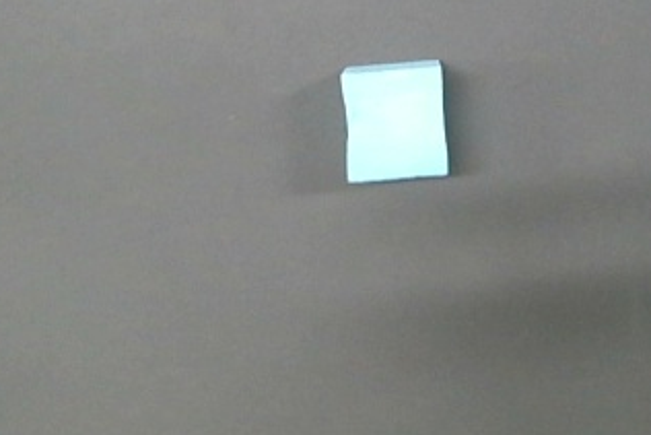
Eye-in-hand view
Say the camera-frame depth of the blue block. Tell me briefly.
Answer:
About 452 millimeters.
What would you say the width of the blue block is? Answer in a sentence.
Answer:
It's about 54 millimeters across.
